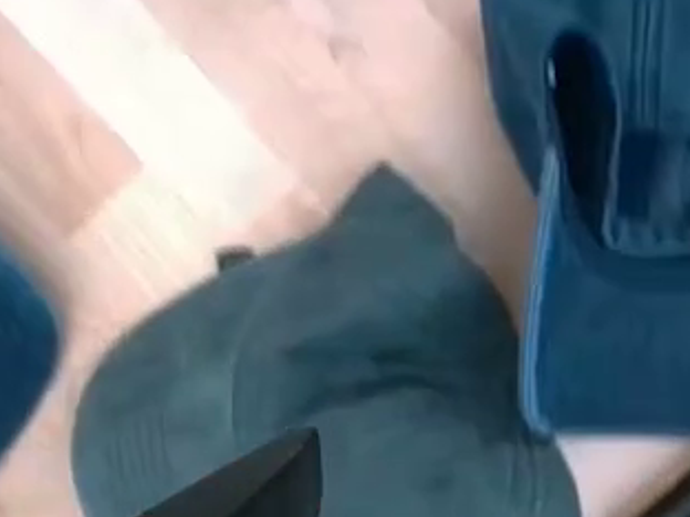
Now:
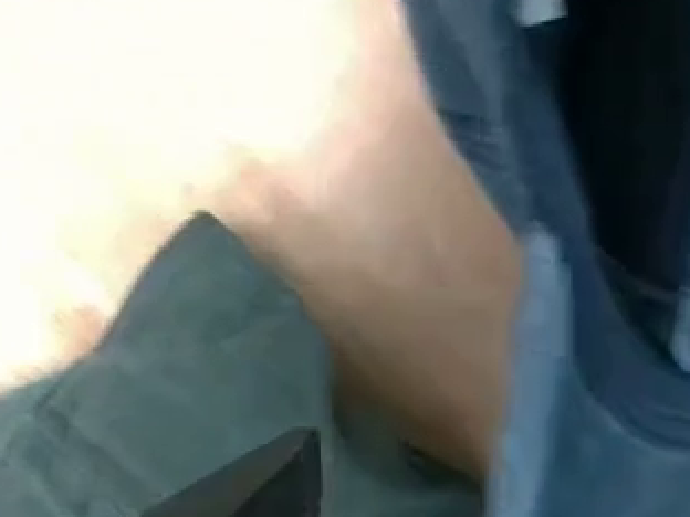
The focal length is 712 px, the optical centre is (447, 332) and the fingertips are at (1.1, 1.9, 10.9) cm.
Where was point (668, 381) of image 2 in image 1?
[602, 245]
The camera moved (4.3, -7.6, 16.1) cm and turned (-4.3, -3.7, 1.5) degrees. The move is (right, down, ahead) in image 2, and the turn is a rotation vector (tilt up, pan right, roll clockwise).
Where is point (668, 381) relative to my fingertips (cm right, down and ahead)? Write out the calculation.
Match in image 1: (602, 245)
Lens distortion: small
With the camera's turn undone = (602, 245) rotated by (4.3, 3.7, -1.5) degrees = (650, 183)
Disparity in y = 183 − 381 = -198 px
Pixels from centre = 183 − 332 = -149 px
Depth = (focal length × move down − pixels from centre × move ahead) / disparity = (712 × (-7.6) − (-149) × 16.1) / (-198) = (-5411.2 − (-2398.9)) / (-198) = -3012.3 / (-198) = 15.2 cm
Right of the camera = (x − centre x) × depth / focal length = (668 − 447) × 15.2 / 712 = 4.7 cm
Down from the camera = (y − centre y) × depth / focal length = (381 − 332) × 15.2 / 712 = 1.0 cm
Offset = (right, down, depth) − fingertips = (4.7, 1.0, 15.2) − (1.1, 1.9, 10.9) = (3.6, -0.9, 4.3) cm
Between the fingers? no
